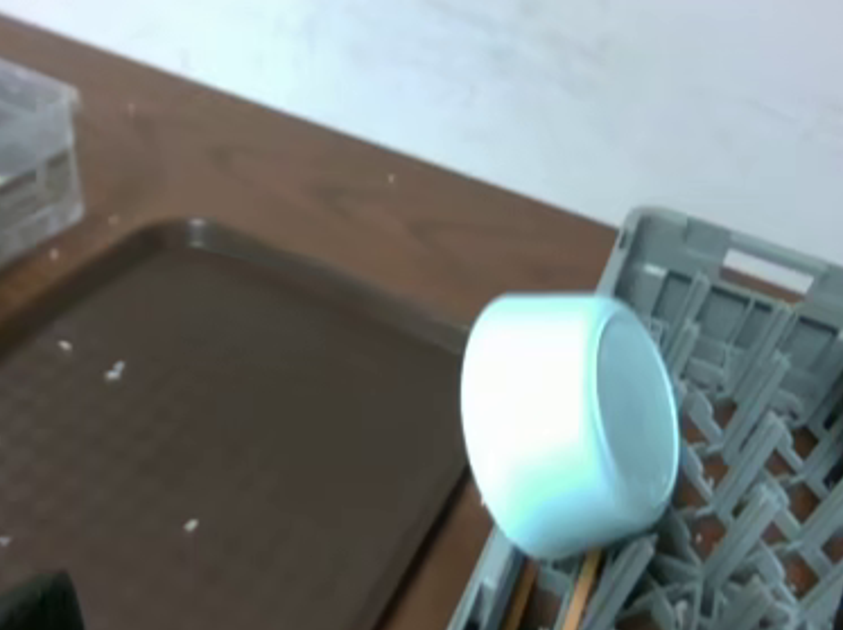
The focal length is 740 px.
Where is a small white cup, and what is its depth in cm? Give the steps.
Position in the image: (568, 398)
Endpoints: (554, 295), (586, 548)
Span in pixels = sqrt((586 - 554)^2 + (548 - 295)^2) = 255 px
Real span: about 10.2 cm
Distance = focal length * real span / span in pixels = 740 * 10.2 / 255 = 29.6 cm
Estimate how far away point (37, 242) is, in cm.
51.9
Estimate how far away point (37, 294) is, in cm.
47.3
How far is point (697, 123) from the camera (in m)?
0.579
